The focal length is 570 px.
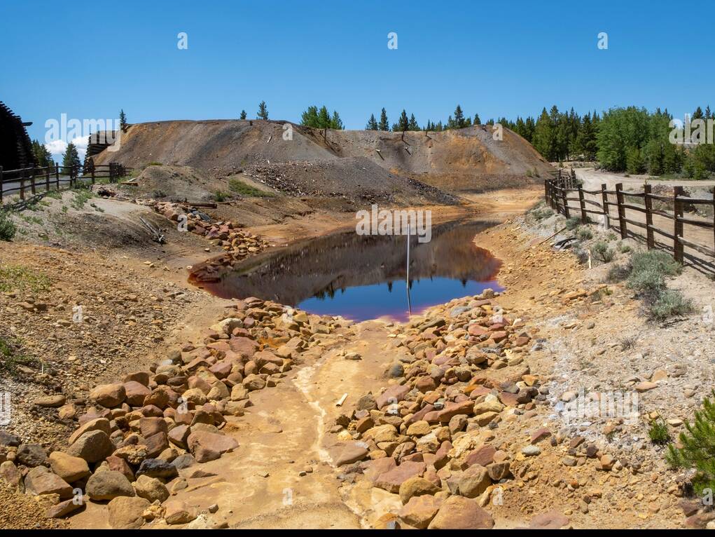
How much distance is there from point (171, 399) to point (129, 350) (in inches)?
93.2

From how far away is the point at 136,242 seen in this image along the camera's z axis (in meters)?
22.7

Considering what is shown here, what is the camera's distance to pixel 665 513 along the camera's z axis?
4.42 metres

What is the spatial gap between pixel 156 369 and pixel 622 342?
7.63m

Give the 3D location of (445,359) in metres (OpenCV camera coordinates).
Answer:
(1.47, 1.51, 9.54)

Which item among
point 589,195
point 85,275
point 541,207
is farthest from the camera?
point 589,195

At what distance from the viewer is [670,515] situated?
4.38 meters

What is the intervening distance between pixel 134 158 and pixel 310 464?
7006 cm

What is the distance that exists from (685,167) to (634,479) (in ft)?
194

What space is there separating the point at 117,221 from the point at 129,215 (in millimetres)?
1849

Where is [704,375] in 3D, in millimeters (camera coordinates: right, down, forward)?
(3663, 1130, 5879)

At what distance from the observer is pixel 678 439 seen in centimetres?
509

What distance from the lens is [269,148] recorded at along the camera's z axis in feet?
207

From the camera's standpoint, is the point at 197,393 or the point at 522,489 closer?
the point at 522,489

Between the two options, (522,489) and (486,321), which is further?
(486,321)

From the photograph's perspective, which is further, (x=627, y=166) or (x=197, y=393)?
(x=627, y=166)

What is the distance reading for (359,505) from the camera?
19.9 ft

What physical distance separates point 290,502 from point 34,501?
8.51 feet

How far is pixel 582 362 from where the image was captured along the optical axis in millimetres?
7582

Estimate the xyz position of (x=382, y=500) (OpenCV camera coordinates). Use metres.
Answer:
(0.27, 2.44, 6.10)

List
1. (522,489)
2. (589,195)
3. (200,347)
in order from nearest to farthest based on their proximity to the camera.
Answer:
1. (522,489)
2. (200,347)
3. (589,195)

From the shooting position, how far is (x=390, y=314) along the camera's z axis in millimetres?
16050

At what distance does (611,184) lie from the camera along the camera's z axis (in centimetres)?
4482
